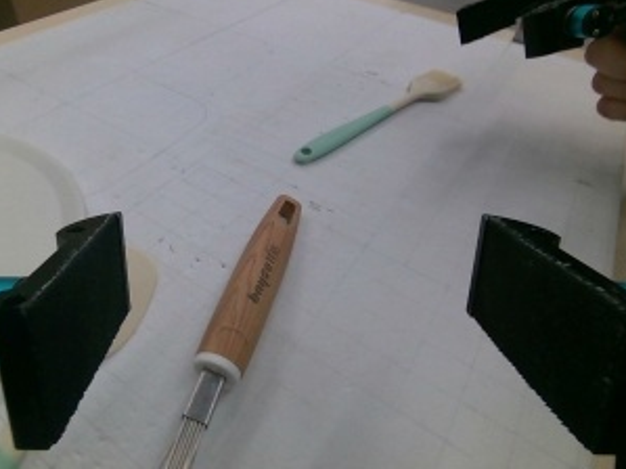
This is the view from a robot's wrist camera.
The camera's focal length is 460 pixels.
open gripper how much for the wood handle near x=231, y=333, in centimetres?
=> My estimate is 2.1 cm.
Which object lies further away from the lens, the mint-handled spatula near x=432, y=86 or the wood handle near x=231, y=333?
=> My answer is the mint-handled spatula.
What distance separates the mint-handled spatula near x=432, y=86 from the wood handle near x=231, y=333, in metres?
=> Best guess: 0.310 m.
